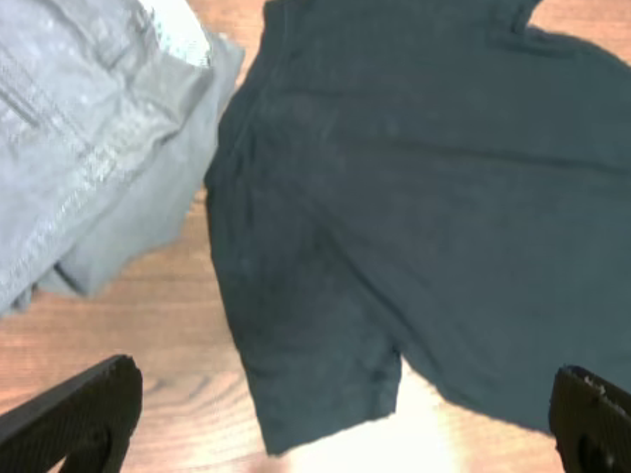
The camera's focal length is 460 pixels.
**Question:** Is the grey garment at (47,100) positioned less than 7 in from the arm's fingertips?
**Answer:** No

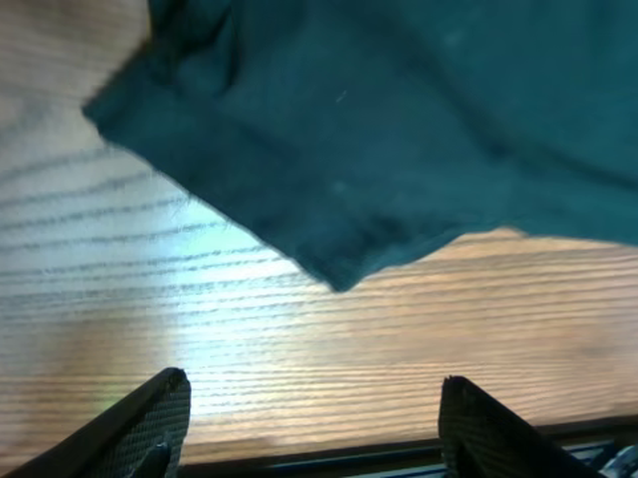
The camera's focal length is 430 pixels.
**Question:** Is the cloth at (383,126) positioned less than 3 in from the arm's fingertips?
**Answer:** No

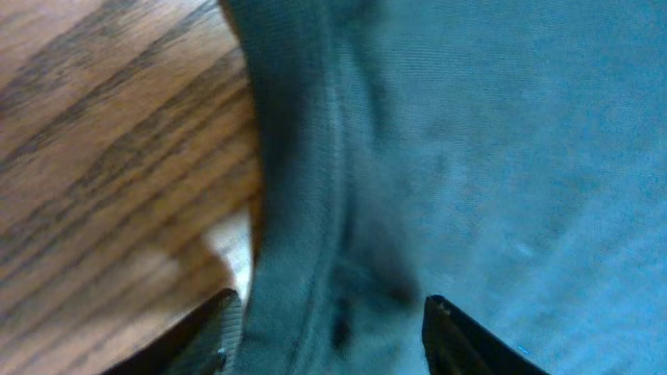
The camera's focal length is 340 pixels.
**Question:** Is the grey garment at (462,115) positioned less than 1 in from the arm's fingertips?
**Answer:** No

